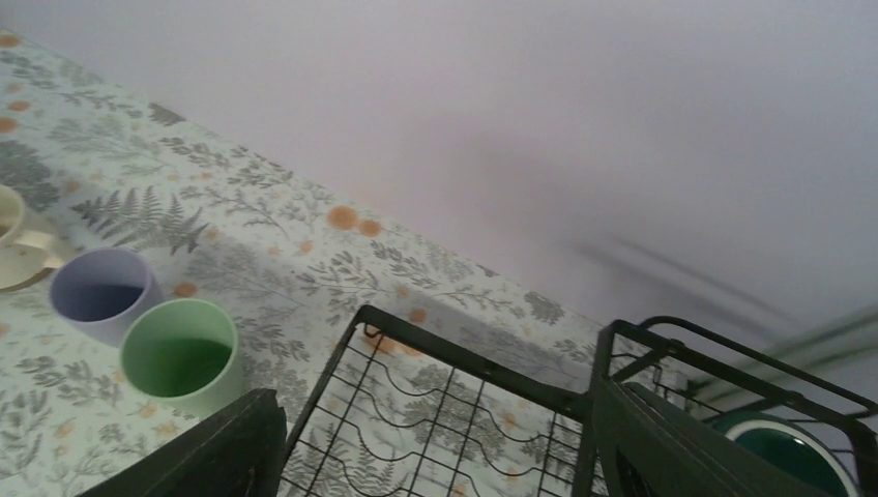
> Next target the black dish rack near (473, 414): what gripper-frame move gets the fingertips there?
1.1 inches right; 12.2 inches down; 12.0 inches forward.
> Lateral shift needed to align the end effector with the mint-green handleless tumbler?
10.4 inches left.
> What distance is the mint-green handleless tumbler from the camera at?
17.0 inches.
